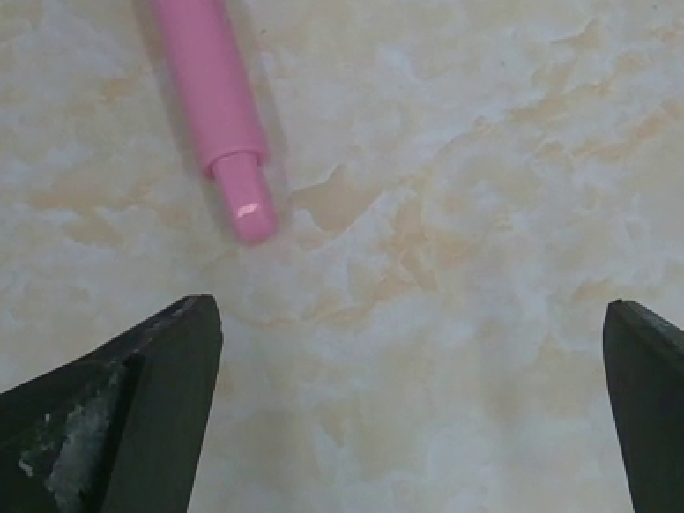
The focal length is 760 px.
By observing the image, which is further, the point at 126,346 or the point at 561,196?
the point at 561,196

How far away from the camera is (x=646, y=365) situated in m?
0.119

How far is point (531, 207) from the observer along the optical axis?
1.145 feet

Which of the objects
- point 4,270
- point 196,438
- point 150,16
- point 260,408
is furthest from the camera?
point 150,16

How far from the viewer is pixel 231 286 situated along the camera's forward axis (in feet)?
1.154

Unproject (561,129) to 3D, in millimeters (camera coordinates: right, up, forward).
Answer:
(106, 61, 357)

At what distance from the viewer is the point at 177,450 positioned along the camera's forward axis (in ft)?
0.419

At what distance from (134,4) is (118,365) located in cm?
32.9

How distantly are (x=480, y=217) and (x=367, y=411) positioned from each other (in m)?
0.101

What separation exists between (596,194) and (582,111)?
0.140 feet

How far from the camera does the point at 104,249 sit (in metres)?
0.361

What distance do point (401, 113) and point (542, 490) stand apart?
18.3cm

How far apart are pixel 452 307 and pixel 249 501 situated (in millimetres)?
119

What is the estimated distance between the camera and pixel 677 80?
35.9 cm

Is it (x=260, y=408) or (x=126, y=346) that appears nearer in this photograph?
(x=126, y=346)

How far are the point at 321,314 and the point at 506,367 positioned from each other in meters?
0.085

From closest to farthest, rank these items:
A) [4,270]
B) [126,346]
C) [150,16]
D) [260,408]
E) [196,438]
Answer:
[126,346], [196,438], [260,408], [4,270], [150,16]

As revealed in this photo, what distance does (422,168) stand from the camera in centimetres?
35.8

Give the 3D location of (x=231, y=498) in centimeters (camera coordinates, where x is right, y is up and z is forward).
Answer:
(-4.5, -10.1, 32.9)

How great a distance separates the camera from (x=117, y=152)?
0.373m

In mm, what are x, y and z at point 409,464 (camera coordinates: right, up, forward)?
(29, -88, 326)

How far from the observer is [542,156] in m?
0.355
